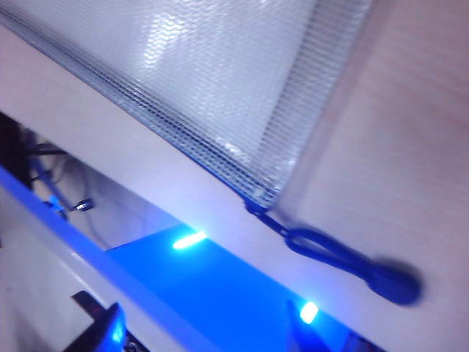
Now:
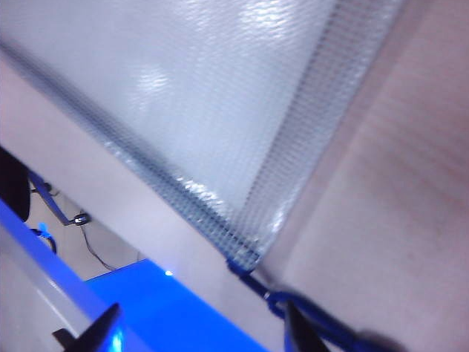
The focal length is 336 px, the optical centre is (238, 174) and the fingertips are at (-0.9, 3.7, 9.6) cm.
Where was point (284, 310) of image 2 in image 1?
[301, 245]
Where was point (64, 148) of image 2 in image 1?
[74, 110]
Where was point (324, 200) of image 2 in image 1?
[336, 135]
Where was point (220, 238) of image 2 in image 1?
[237, 180]
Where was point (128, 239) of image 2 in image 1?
[146, 196]
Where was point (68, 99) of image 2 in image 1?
[75, 60]
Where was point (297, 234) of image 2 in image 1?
[310, 172]
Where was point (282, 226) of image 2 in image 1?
[296, 163]
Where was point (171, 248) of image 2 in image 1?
[188, 198]
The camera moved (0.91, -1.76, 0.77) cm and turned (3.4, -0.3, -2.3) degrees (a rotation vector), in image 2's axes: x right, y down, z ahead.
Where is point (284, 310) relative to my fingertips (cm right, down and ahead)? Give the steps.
Same point in image 1: (301, 245)
Lens distortion: small
With the camera's turn undone = (301, 245) rotated by (-3.4, 0.3, 2.3) degrees = (300, 269)
Shift in y = 269 - 310 = -41 px
Pixels from centre = 269 - 174 = 95 px
Depth = (focal length × move down - pixels from centre × move ahead) / shift = (336 × (-1.76) - 95 × 0.77) / (-41) = (-591.36 - 73.15) / (-41) = -664.51 / (-41) = 16.2 cm
Right of the camera = (x - centre x) × depth / focal length = (284 - 238) × 16.2 / 336 = 2.2 cm
Down from the camera = (y - centre y) × depth / focal length = (310 - 174) × 16.2 / 336 = 6.6 cm
Offset = (right, down, depth) - fingertips = (2.2, 6.6, 16.2) - (-0.9, 3.7, 9.6) = (3.1, 2.9, 6.6) cm
Is that point where the fingertips would close? no
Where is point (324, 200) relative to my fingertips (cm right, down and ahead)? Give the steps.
Same point in image 1: (336, 135)
Lens distortion: small
With the camera's turn undone = (336, 135) rotated by (-3.4, 0.3, 2.3) degrees = (339, 159)
Shift in y = 159 - 200 = -41 px
Pixels from centre = 159 - 174 = -15 px
Depth = (focal length × move down - pixels from centre × move ahead) / shift = (336 × (-1.76) - (-15) × 0.77) / (-41) = (-591.36 - (-11.55)) / (-41) = -579.81 / (-41) = 14.1 cm
Right of the camera = (x - centre x) × depth / focal length = (324 - 238) × 14.1 / 336 = 3.6 cm
Down from the camera = (y - centre y) × depth / focal length = (200 - 174) × 14.1 / 336 = 1.1 cm
Offset = (right, down, depth) - fingertips = (3.6, 1.1, 14.1) - (-0.9, 3.7, 9.6) = (4.5, -2.6, 4.5) cm
Is that point where the fingertips would close? no
